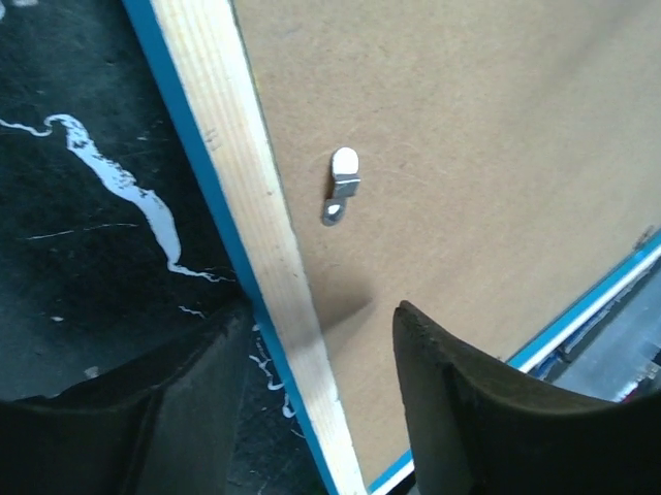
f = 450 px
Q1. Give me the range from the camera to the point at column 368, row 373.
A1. 0.196 m

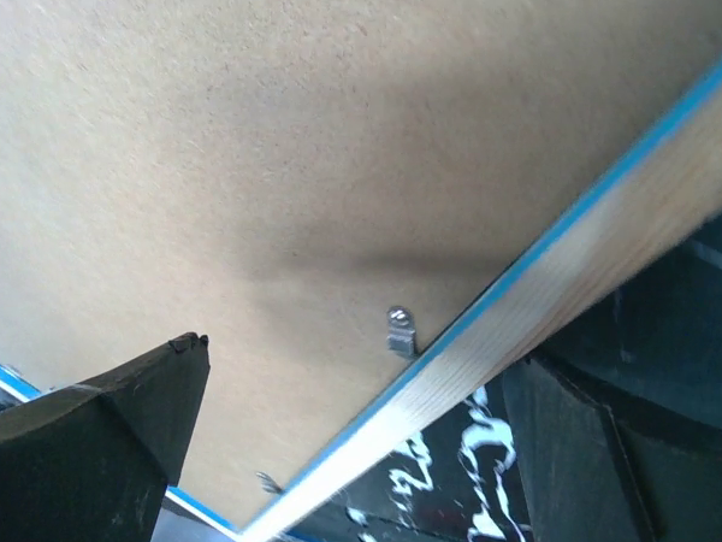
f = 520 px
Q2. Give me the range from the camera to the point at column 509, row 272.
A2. 0.129 m

